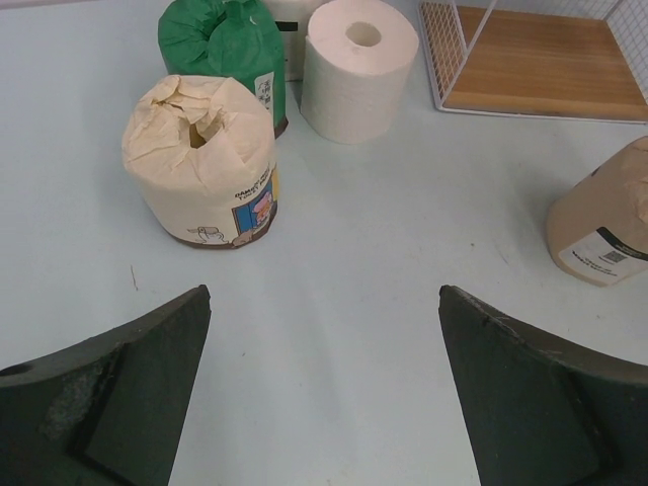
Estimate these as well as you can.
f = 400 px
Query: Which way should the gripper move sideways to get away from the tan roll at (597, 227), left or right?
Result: Left.
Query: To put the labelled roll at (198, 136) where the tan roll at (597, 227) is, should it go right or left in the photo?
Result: Right.
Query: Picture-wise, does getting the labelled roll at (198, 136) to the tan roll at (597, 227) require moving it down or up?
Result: Down.
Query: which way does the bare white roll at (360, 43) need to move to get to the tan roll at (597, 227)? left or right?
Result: Right.
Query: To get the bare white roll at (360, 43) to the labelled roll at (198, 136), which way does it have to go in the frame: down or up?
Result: Down.
